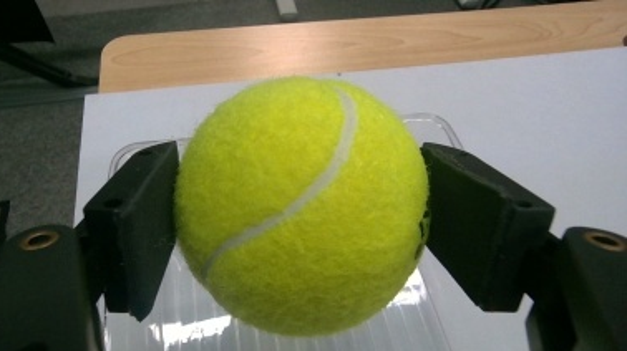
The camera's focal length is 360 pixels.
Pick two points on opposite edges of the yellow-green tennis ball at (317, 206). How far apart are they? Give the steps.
True size ≈ 6.3 cm
Opposite edges: (176, 206), (425, 206)
Apparent size = 425 - 176 = 249 px
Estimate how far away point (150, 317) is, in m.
0.200
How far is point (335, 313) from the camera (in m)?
0.085
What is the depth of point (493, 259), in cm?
8.0
